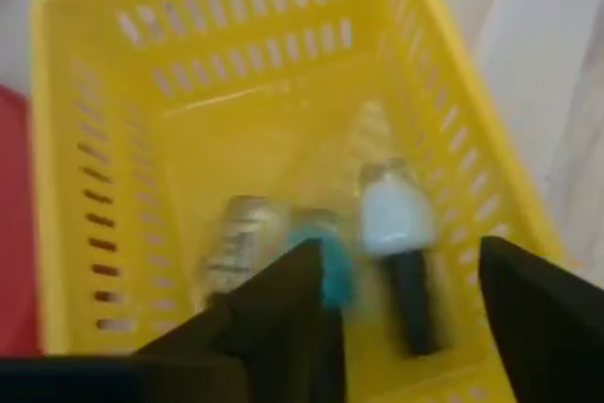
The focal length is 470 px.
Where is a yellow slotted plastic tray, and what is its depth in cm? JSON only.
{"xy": [251, 64], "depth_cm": 17.8}
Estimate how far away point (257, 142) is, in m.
0.179
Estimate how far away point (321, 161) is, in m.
0.176
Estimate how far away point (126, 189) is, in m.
0.145
